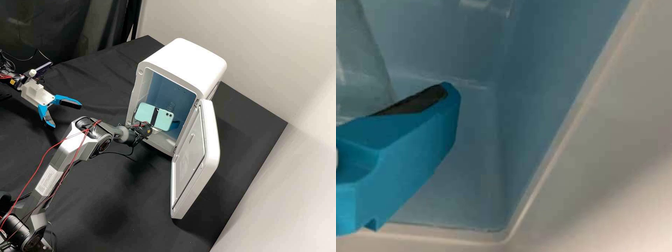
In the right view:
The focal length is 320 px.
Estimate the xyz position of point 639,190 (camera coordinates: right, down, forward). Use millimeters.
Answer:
(35, 17, 87)

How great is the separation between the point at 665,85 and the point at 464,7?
0.167m

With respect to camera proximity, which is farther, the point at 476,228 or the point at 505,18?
the point at 505,18

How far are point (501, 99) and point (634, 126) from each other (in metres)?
0.153

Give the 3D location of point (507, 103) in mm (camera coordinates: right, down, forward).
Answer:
(2, -16, 221)

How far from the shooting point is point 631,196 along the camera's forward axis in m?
0.090

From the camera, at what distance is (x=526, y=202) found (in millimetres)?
161

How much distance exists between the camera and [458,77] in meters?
0.256

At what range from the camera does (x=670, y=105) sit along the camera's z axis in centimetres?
8.1

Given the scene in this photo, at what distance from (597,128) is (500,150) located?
115 millimetres

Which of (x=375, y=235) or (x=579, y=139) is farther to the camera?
(x=375, y=235)

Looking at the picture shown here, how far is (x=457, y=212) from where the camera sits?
186mm

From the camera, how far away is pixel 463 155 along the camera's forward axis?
8.50 inches

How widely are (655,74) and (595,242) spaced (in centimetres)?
5.3

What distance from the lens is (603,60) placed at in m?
0.113

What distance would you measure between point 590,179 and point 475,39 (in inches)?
6.19

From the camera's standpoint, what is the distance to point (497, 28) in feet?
0.761

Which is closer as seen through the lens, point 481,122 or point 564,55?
point 564,55

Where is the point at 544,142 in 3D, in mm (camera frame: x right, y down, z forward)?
(18, 8, 151)

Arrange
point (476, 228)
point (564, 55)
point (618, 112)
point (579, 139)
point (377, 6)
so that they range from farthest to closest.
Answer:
point (377, 6)
point (476, 228)
point (564, 55)
point (579, 139)
point (618, 112)

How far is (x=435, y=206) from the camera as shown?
0.184 metres

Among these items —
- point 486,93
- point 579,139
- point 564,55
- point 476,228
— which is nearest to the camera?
point 579,139

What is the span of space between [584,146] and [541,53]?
0.071 m
